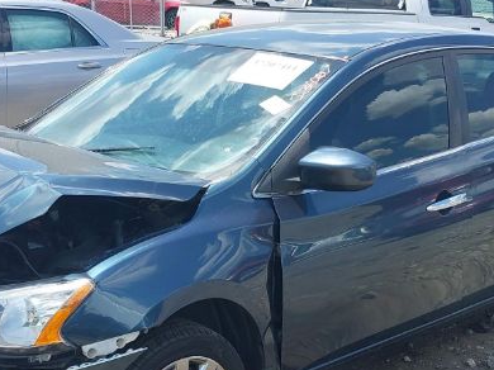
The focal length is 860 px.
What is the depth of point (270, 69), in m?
3.90
